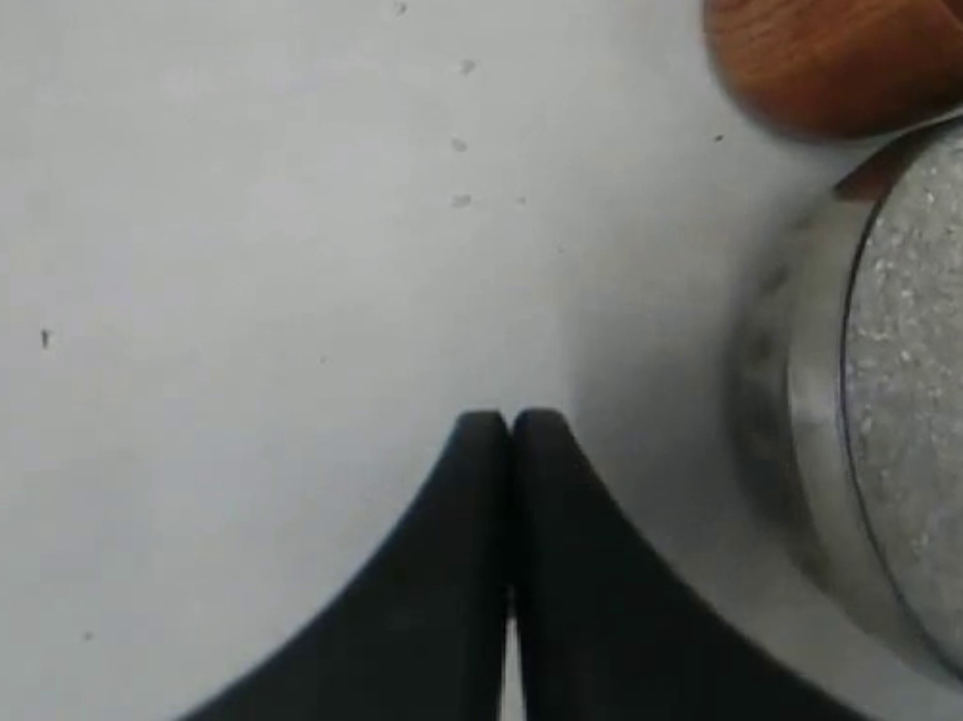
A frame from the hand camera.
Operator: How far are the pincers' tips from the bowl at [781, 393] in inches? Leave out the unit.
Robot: 4.3
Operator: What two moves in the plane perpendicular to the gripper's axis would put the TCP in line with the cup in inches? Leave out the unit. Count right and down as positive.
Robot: [3.1, -1.7]
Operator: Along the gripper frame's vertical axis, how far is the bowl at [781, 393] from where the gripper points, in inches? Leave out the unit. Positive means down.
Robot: 1.4
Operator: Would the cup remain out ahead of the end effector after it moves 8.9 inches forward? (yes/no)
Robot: No
